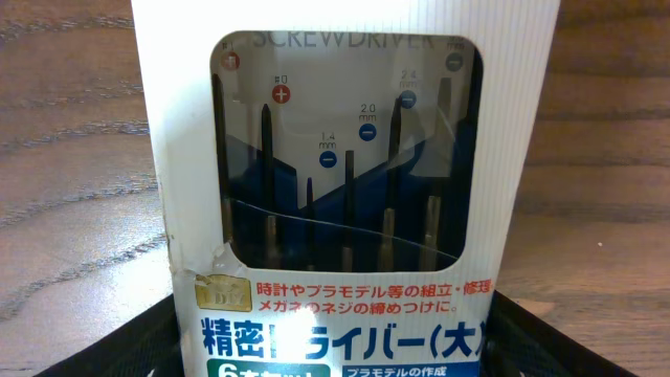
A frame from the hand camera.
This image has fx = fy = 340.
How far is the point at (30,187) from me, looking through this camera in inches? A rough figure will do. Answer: about 3 inches
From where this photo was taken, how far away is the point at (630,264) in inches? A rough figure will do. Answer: about 4 inches
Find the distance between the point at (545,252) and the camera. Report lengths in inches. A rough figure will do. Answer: about 4 inches
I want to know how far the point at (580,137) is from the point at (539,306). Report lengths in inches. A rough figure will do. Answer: about 2 inches
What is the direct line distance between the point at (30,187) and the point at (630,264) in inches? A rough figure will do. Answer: about 7 inches
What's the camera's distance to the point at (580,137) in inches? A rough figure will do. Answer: about 3 inches
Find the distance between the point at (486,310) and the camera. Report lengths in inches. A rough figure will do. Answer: about 3 inches
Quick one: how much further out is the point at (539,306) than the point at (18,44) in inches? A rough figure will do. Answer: about 1 inch
